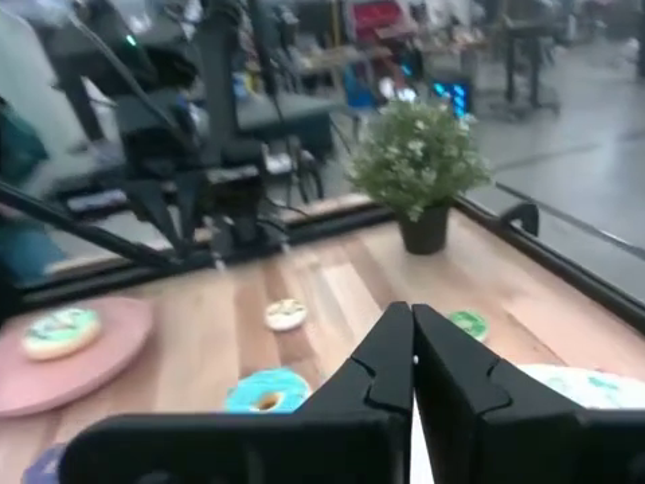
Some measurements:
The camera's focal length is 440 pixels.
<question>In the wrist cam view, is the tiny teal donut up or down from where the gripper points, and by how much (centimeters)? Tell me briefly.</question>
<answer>Roughly 20.9 centimeters down.</answer>
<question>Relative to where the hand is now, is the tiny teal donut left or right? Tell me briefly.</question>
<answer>Left, no doubt.</answer>
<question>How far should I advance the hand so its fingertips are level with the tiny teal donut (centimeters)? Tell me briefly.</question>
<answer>About 23.5 centimeters.</answer>
